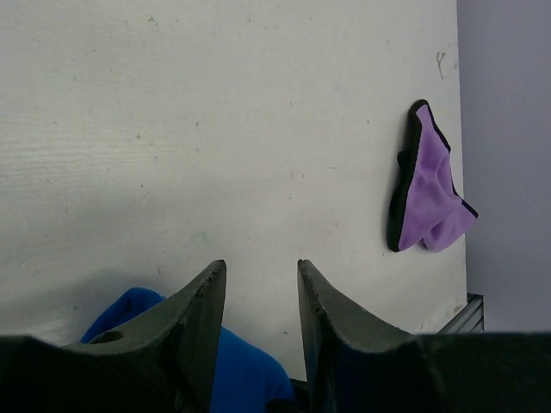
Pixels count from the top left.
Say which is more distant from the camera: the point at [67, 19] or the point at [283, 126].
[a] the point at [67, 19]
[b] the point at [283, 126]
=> [b] the point at [283, 126]
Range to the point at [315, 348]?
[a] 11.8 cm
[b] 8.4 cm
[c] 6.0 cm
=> [b] 8.4 cm
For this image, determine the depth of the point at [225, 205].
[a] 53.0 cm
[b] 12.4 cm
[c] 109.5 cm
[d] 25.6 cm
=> [d] 25.6 cm
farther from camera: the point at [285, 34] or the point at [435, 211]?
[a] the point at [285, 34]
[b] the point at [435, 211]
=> [b] the point at [435, 211]
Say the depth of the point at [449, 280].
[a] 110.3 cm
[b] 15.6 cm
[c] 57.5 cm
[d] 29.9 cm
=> [c] 57.5 cm
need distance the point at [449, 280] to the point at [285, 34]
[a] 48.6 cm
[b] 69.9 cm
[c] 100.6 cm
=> [a] 48.6 cm
